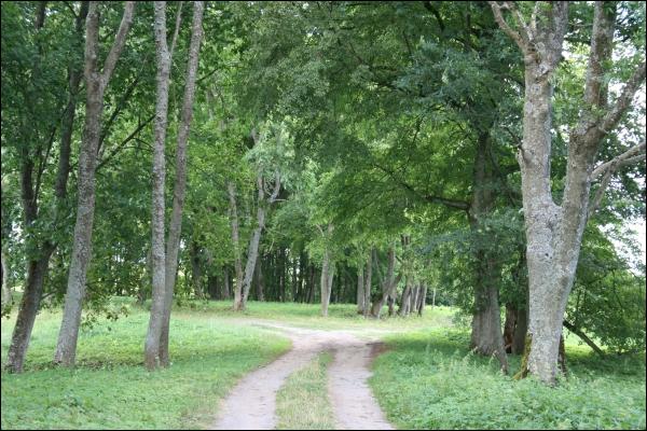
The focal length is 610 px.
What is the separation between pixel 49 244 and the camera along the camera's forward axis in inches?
612

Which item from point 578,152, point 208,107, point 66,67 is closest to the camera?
point 578,152

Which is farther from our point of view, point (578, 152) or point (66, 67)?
point (66, 67)

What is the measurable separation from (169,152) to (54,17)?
16.1 feet

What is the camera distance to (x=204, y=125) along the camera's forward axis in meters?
21.9

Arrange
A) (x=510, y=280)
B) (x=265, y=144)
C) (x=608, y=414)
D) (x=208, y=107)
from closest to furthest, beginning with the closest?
(x=608, y=414) < (x=510, y=280) < (x=208, y=107) < (x=265, y=144)

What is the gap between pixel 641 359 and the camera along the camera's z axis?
48.2 feet

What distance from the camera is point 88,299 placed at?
1730 cm

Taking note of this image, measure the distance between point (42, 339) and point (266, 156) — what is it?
13.9 m

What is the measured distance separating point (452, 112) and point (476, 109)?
0.81 m

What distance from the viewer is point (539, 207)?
13.0 m

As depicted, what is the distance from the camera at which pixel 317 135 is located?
60.8 ft

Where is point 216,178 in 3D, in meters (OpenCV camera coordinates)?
(-3.57, -1.24, 20.12)

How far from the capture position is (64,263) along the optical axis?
16.8 metres

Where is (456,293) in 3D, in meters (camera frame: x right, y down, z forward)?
(4.16, 2.44, 18.92)

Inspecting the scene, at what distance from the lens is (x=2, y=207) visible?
12797mm

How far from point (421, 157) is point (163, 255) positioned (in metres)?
9.94

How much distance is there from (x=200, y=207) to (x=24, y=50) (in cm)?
959

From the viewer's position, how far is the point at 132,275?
17391 millimetres

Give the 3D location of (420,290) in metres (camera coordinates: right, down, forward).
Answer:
(8.29, 6.44, 52.00)

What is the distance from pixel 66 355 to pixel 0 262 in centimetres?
303

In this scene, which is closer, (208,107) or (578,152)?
(578,152)

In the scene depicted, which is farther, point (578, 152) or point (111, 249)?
point (111, 249)
